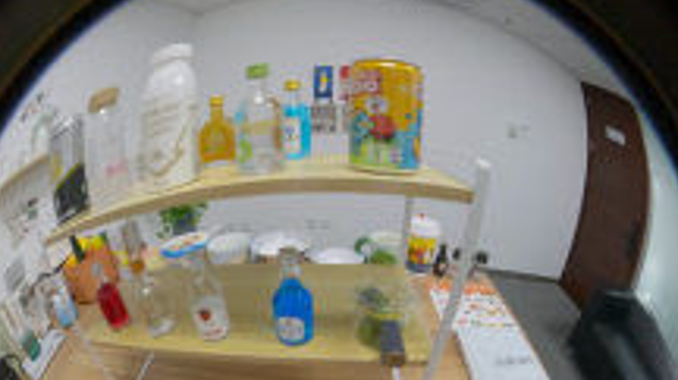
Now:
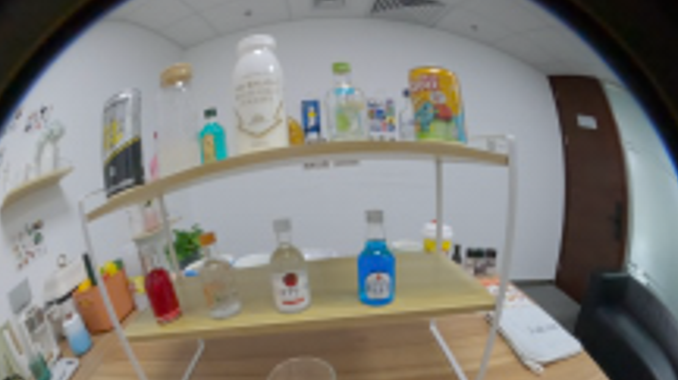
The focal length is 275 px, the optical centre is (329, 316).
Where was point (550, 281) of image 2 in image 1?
[555, 280]
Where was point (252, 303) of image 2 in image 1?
[186, 319]
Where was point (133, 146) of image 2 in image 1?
[76, 173]
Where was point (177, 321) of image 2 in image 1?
[125, 331]
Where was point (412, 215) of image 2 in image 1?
hidden
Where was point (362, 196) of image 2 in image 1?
hidden
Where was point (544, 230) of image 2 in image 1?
[556, 229]
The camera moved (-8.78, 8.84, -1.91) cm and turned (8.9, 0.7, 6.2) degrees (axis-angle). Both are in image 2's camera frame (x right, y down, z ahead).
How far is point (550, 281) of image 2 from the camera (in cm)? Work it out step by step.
Match in image 1: (555, 280)
Lens distortion: too large to triangulate
Estimated depth ≈ 227.2 cm
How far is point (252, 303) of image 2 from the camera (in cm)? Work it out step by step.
Match in image 1: (186, 319)
Lens distortion: too large to triangulate
Estimated depth ≈ 32.8 cm
